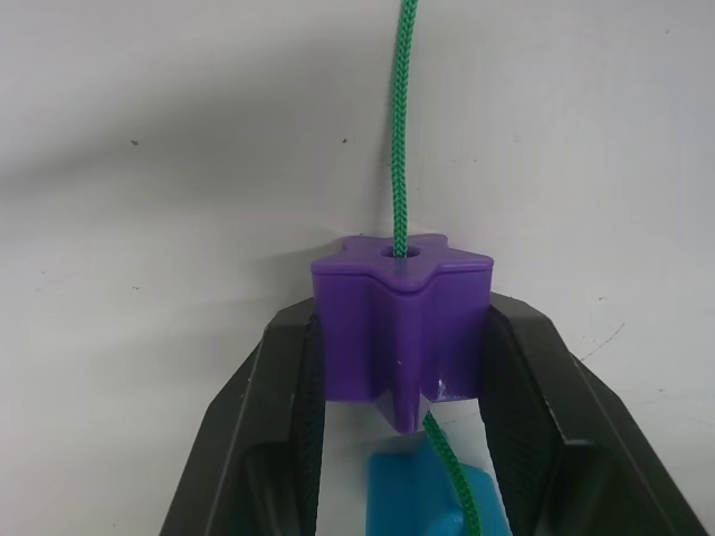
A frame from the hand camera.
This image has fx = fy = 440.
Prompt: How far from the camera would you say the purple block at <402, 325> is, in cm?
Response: 7.5 cm

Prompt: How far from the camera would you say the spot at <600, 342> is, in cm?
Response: 11.5 cm

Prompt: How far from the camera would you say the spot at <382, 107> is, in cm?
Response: 9.6 cm

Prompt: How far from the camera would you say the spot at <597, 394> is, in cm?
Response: 6.3 cm

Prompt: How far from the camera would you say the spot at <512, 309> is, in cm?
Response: 8.0 cm

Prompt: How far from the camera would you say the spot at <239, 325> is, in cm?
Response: 11.9 cm

